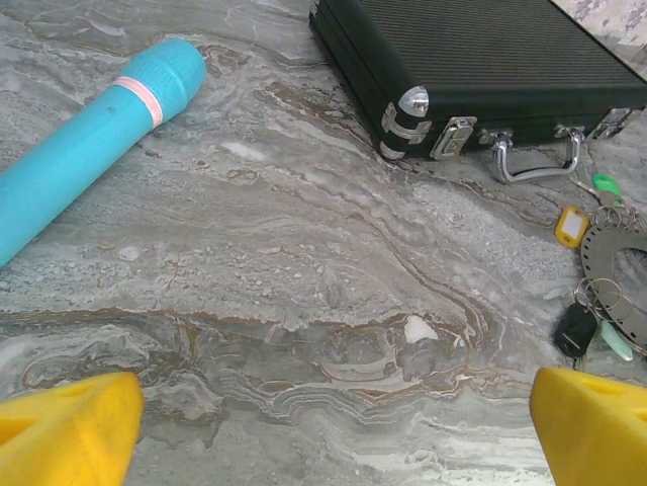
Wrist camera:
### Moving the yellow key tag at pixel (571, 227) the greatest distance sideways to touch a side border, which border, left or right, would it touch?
left

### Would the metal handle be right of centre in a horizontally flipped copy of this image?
no

